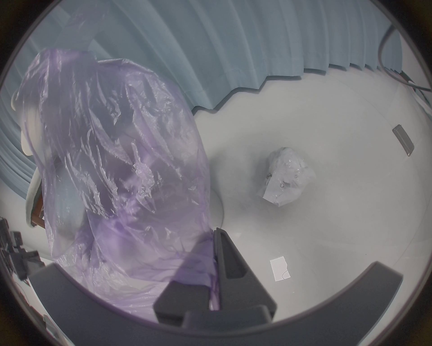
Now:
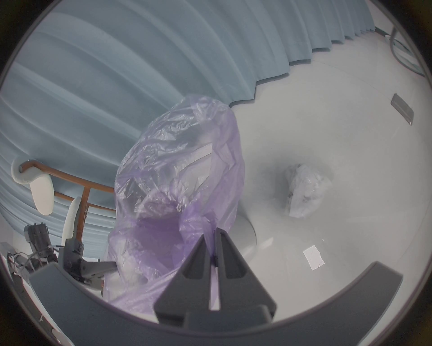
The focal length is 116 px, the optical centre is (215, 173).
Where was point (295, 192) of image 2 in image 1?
[275, 173]
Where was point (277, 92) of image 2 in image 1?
[283, 90]
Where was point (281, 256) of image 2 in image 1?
[245, 243]
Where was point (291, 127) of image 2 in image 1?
[287, 120]
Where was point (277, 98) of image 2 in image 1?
[282, 94]
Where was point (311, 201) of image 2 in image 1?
[290, 189]
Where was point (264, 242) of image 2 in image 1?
[230, 223]
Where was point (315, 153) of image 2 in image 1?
[305, 148]
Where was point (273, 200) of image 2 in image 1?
[251, 182]
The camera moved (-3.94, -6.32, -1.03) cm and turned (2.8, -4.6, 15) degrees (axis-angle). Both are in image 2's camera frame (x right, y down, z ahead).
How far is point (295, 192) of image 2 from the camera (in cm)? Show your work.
In image 1: (275, 173)
Lens distortion: too large to triangulate
Depth ~ 22.3 cm
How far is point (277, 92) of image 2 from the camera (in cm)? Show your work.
In image 1: (283, 90)
Lens distortion: too large to triangulate
Depth ~ 39.2 cm
